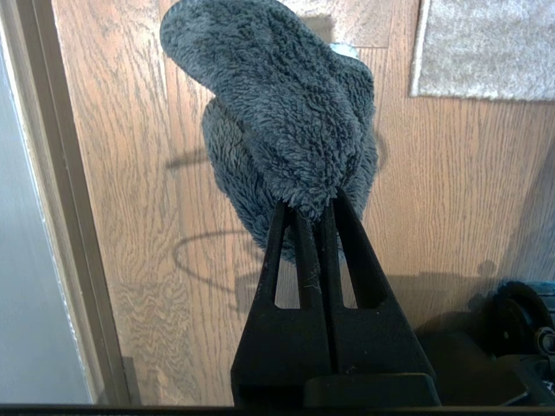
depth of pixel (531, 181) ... 48.3 centimeters.
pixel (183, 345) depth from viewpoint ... 59.3 centimeters.
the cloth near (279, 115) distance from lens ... 11.7 centimeters.
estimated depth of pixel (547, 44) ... 41.0 centimeters.
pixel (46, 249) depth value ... 43.5 centimeters.
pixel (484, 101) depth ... 44.5 centimeters.
